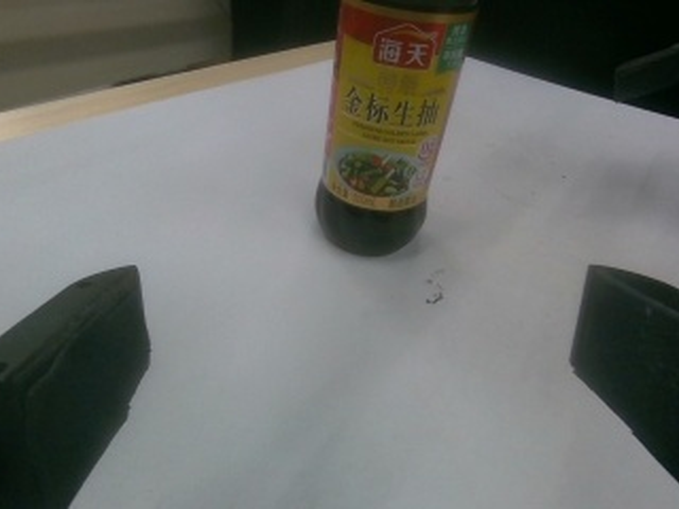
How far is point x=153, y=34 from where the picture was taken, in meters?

That's 1.557 m.

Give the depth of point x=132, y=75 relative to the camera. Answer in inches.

The depth is 61.6 in.

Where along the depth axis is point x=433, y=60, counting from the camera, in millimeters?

199 mm or so.

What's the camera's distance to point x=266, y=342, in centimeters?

Somewhere near 21.2 cm.

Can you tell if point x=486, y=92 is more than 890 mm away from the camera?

no

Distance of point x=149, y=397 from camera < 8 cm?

no

